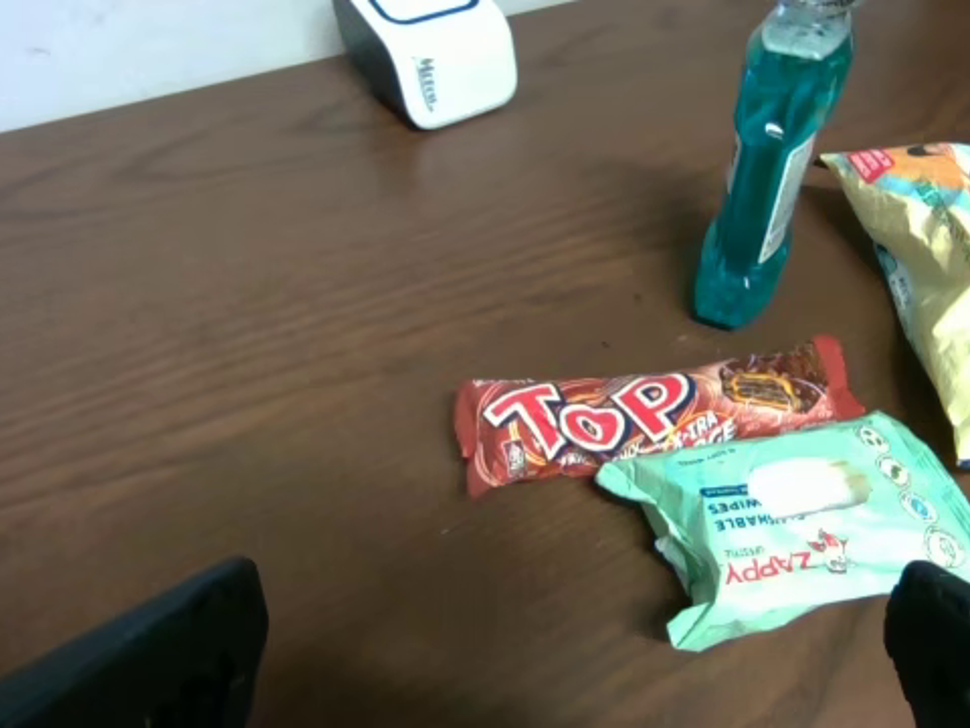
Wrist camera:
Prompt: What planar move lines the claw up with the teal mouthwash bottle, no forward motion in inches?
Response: 3.2 inches right, 2.8 inches up

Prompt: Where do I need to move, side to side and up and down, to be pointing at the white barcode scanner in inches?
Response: 3.5 inches left, 2.8 inches up

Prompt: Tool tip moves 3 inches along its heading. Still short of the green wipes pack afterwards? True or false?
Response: true

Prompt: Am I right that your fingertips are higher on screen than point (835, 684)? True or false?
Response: true

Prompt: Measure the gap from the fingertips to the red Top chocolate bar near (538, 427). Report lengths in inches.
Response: about 6.4 inches

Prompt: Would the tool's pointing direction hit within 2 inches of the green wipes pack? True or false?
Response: false

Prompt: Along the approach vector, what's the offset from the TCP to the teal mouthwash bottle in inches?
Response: about 7.4 inches

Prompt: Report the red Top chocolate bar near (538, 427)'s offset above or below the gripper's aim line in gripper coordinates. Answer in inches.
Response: 2.4 inches down

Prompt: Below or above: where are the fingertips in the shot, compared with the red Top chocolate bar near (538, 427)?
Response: below

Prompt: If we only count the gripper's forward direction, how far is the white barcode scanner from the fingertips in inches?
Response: about 15.3 inches

